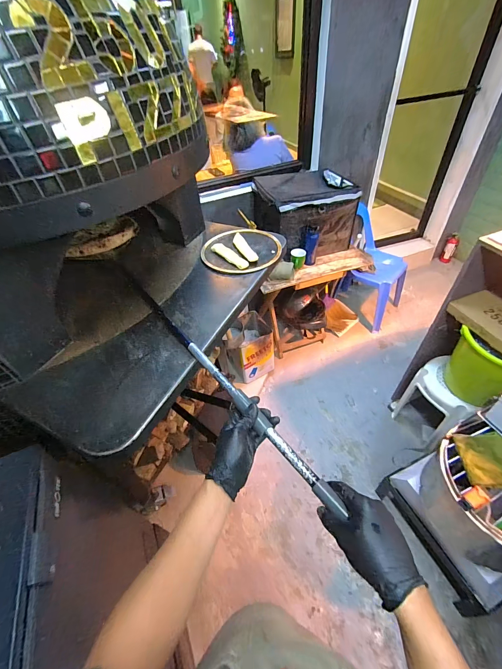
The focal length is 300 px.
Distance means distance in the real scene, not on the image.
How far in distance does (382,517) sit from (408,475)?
1.024 meters

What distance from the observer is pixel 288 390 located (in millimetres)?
1905

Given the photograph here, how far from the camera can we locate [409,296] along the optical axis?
253.3cm

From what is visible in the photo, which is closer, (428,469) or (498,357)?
(498,357)

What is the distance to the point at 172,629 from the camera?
361mm

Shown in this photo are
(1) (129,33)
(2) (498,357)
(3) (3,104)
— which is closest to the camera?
(3) (3,104)

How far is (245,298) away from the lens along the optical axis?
0.773 metres

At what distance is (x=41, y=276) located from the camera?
579 mm

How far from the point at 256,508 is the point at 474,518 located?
88.4 centimetres

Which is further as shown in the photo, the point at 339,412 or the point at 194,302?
the point at 339,412

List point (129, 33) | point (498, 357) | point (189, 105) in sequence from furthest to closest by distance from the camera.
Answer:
point (498, 357) > point (189, 105) > point (129, 33)

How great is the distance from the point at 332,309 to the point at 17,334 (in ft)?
6.418

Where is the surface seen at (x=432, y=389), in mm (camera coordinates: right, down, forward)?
(847, 259, 1382)

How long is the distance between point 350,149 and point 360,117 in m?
0.155

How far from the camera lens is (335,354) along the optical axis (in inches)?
81.42

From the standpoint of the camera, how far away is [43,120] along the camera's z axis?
1.235 ft

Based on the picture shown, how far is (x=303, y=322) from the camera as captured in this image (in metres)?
1.927

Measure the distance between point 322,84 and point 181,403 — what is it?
5.759 feet

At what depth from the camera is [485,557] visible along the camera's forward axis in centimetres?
120.1

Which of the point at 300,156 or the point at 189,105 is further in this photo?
the point at 300,156

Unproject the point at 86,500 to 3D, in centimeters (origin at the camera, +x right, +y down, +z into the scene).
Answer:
(-54.1, 54.6, 96.7)

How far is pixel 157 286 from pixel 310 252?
40.38 inches

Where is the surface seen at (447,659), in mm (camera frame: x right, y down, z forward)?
(204, 338, 306)
